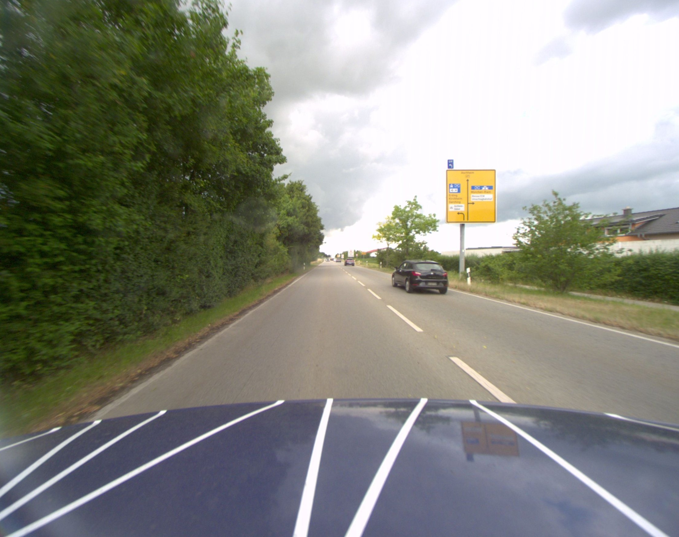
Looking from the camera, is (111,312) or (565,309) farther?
(565,309)

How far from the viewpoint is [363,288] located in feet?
46.2

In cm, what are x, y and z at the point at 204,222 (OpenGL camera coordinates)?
(-388, 131, -780)

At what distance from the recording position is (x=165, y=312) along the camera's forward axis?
6085 mm

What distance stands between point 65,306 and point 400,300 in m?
9.15

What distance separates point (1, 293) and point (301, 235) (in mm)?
24906

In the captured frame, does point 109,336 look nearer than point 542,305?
Yes

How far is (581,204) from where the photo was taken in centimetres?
977

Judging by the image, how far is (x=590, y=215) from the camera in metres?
9.82

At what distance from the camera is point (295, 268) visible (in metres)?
31.6

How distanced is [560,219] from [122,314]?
512 inches

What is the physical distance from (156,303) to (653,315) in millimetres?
12503

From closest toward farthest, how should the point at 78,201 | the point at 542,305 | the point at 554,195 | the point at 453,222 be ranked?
the point at 78,201
the point at 542,305
the point at 554,195
the point at 453,222

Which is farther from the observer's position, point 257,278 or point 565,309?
point 257,278

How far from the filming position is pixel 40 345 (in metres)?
3.53

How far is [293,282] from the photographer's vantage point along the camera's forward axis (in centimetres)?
1900

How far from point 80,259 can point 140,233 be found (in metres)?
0.91

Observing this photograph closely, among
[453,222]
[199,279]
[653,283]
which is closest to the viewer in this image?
[199,279]

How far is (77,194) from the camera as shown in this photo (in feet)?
11.4

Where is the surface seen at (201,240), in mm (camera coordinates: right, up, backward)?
(-3937, 807, -7733)

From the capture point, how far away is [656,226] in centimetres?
2567

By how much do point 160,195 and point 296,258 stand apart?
25.3 m

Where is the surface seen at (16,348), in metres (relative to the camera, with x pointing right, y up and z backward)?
(-3.99, -0.98, -3.32)
